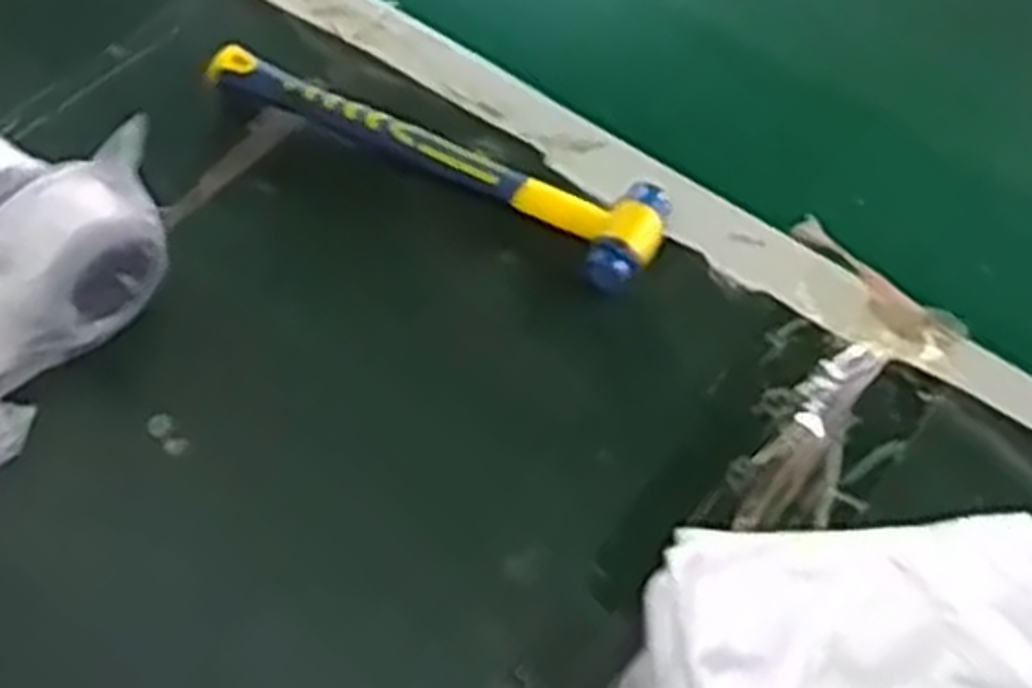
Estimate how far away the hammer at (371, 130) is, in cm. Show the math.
Edges: (204, 74), (665, 232)
Physical size across the view: about 24.4 cm
Apparent size = sqrt((665 - 204)^2 + (232 - 74)^2) = 487 px
Focal length: about 1280 px
Distance from the camera = focal length * physical size / apparent size = 1280 * 24.4 / 487 = 64.1 cm
